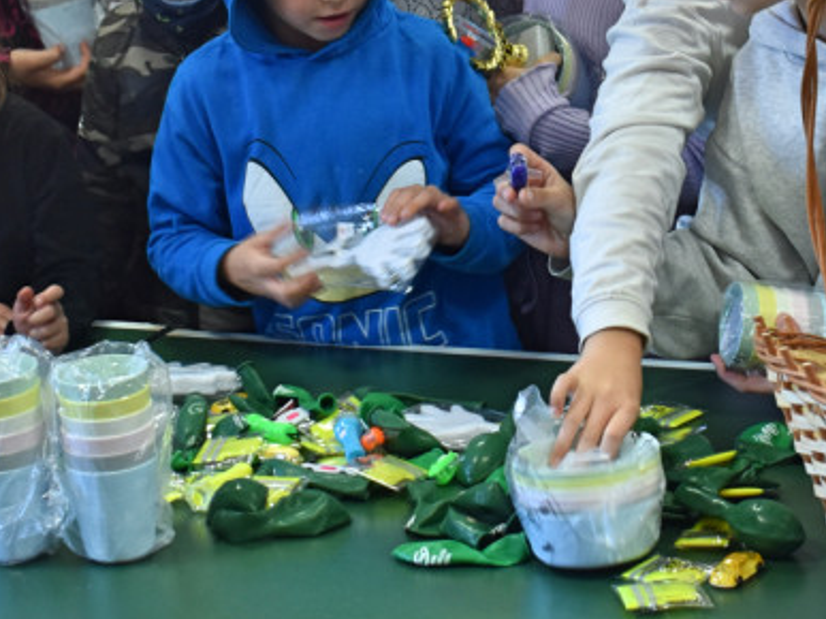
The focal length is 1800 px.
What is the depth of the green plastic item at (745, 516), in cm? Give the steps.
Endpoints: (671, 491), (804, 541)
True size ≈ 10.8 cm
Apparent size = √((804 − 671)² + (541 − 491)²) = 142 px
Distance = focal length × true size / apparent size = 1800 × 10.8 / 142 = 136.9 cm
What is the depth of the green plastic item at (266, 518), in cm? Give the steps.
Endpoints: (206, 513), (349, 513)
True size ≈ 12.0 cm
Apparent size = 349 − 206 = 143 px
Distance = focal length × true size / apparent size = 1800 × 12.0 / 143 = 151.0 cm
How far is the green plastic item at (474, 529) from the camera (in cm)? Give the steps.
Endpoints: (442, 522), (515, 527)
True size ≈ 5.9 cm
Apparent size = √((515 − 442)² + (527 − 522)²) = 73 px
Distance = focal length × true size / apparent size = 1800 × 5.9 / 73 = 145.5 cm
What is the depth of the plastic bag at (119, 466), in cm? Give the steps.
Endpoints: (105, 341), (125, 563)
True size ≈ 18.3 cm
Apparent size = √((125 − 105)² + (563 − 341)²) = 223 px
Distance = focal length × true size / apparent size = 1800 × 18.3 / 223 = 147.7 cm
